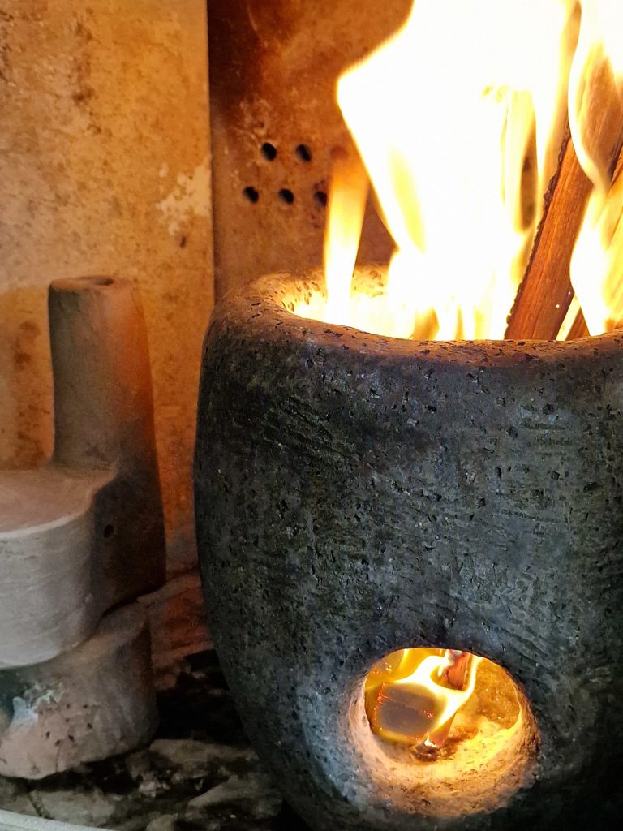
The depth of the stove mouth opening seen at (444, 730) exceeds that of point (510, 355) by 13.3 centimeters.
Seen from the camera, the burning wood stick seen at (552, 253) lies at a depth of 80.0 centimeters.
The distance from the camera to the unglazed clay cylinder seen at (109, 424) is 89.3 centimeters.
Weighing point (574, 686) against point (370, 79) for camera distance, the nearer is point (574, 686).
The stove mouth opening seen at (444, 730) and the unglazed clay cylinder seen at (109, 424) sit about 28.2 centimeters from each other.
